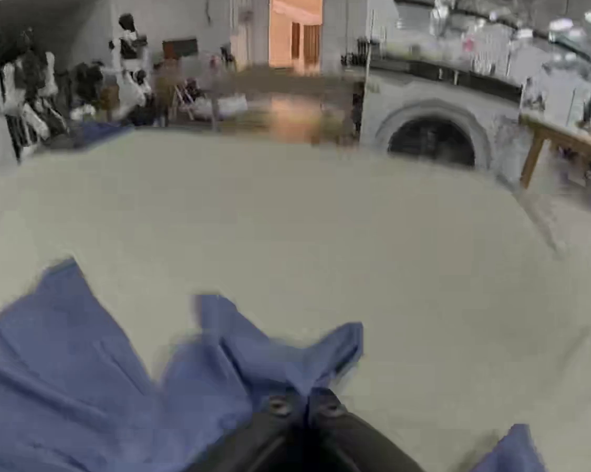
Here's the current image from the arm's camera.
Which is farther away in this picture, the spot at 183,54 or the spot at 278,52?
A: the spot at 278,52
B: the spot at 183,54
Answer: A
Between the spot at 146,51 and the spot at 472,208, what's closest to the camera?
A: the spot at 146,51
B: the spot at 472,208
Answer: B
Which is closer to where the photo was taken from, the spot at 391,131 or the spot at 242,226?
A: the spot at 242,226
B: the spot at 391,131
Answer: A
I'd like the distance from the camera to the spot at 151,229.
A: 28 cm
B: 56 cm
C: 40 cm
Answer: C
